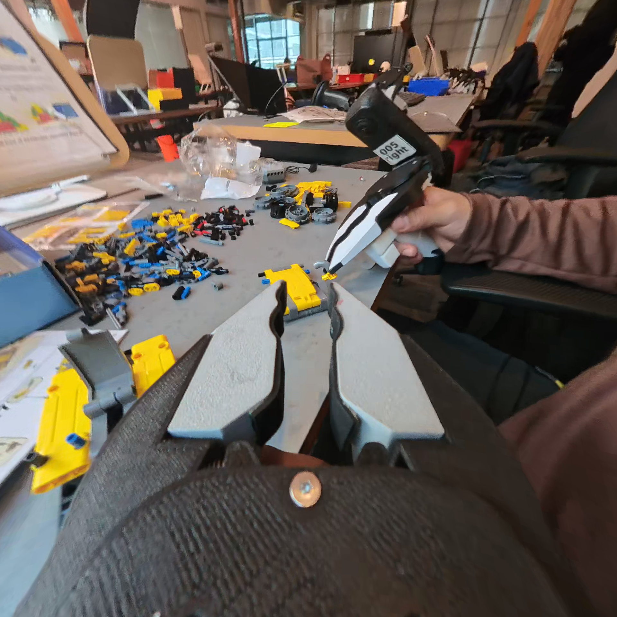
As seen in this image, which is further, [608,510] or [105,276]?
[105,276]

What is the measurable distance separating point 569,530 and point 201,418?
0.585 feet

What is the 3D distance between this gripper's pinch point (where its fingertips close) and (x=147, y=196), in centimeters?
53.5

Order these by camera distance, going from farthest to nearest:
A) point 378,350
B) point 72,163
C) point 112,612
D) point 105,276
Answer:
point 72,163
point 105,276
point 378,350
point 112,612

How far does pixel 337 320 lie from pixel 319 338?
0.423ft

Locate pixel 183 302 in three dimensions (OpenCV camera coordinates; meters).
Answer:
(-0.132, -0.007, 0.273)

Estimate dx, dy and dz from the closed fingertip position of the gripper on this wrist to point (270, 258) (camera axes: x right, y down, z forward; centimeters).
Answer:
(-4.9, -5.0, 18.5)

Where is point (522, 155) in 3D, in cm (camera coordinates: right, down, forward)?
(56.5, -40.3, 68.2)

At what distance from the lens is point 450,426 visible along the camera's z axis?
0.065 m

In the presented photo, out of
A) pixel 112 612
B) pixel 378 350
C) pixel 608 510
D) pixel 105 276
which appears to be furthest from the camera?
pixel 105 276

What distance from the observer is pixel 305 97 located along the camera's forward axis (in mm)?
2981

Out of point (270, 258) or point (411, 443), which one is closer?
point (411, 443)

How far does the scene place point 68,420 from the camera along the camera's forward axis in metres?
0.144

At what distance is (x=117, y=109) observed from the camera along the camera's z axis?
1.656 meters

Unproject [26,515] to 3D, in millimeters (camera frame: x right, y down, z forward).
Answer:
(-151, 111, 139)

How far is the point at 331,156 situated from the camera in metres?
0.709

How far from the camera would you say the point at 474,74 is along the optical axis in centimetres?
235.1

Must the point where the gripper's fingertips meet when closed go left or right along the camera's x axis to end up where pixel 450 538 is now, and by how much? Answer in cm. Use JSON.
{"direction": "right", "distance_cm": 2.4}

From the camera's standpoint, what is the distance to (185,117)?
1.969 m

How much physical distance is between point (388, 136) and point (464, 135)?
4079 millimetres

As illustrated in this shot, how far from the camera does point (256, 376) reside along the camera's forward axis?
0.078 meters

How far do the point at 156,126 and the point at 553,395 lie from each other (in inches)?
104.61

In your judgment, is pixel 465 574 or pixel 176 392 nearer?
pixel 465 574

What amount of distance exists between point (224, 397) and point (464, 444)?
6.1 centimetres

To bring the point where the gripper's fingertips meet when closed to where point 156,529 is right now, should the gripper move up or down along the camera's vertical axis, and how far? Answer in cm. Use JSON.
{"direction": "down", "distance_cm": 5.3}

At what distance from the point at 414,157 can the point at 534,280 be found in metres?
0.186

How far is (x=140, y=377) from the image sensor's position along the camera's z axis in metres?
0.165
